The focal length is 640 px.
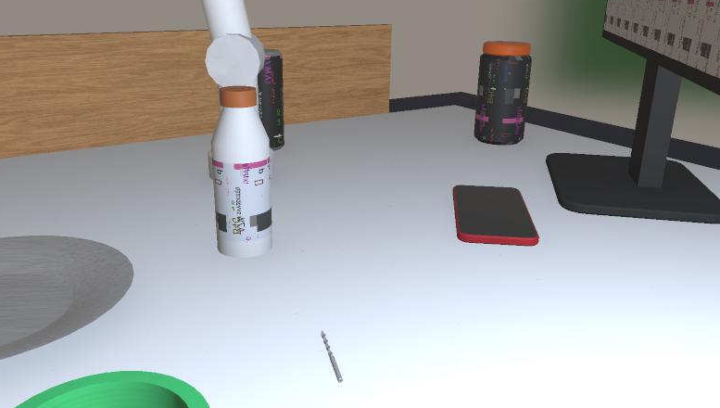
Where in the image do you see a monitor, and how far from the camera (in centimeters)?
[687,48], 55.9 centimeters

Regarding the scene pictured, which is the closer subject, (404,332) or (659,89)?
(404,332)

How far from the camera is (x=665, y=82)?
0.685 m

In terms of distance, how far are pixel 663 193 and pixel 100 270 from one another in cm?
57.7

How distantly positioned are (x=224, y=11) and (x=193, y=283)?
12.79 inches

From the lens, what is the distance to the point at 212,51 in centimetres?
68.5

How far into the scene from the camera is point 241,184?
523 mm

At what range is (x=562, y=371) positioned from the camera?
0.395 m

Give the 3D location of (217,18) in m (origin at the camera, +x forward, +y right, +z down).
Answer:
(0.684, -0.153, -0.200)

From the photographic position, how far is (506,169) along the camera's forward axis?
81.8 centimetres

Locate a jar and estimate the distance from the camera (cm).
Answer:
(502, 92), 90.7 cm

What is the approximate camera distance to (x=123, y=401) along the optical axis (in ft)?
0.982

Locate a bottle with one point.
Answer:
(241, 176)

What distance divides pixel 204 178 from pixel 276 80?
182 millimetres

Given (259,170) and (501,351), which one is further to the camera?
(259,170)

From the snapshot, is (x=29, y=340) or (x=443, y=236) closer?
(x=29, y=340)

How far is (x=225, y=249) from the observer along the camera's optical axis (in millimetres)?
547

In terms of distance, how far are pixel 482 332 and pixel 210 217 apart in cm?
31.5

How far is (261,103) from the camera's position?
0.854m

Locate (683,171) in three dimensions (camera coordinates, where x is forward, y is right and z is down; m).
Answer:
(0.788, 0.397, -0.040)
